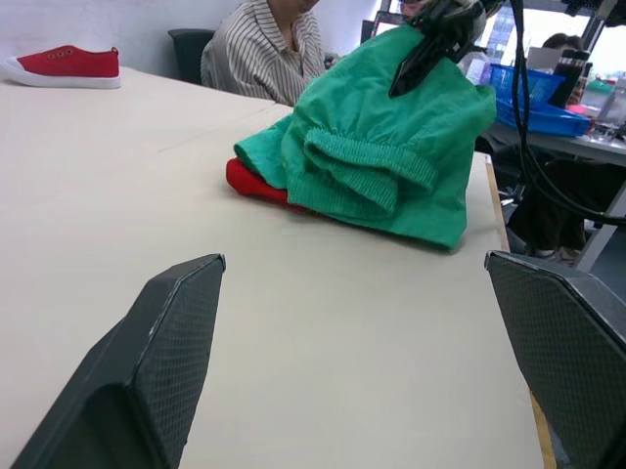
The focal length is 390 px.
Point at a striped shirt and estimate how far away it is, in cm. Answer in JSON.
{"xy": [262, 50], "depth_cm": 95.3}
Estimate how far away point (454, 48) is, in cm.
39.0
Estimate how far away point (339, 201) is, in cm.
36.7
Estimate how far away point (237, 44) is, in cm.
94.0
